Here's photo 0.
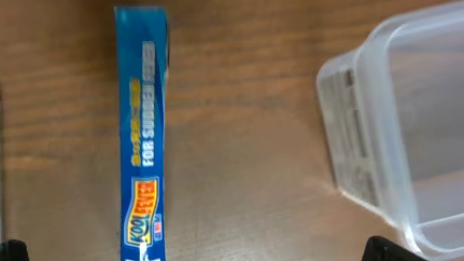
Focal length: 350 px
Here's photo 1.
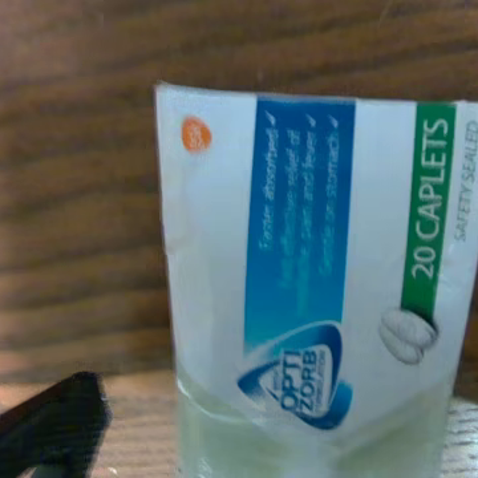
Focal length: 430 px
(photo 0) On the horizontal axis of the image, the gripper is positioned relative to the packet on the right.
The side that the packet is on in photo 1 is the right.
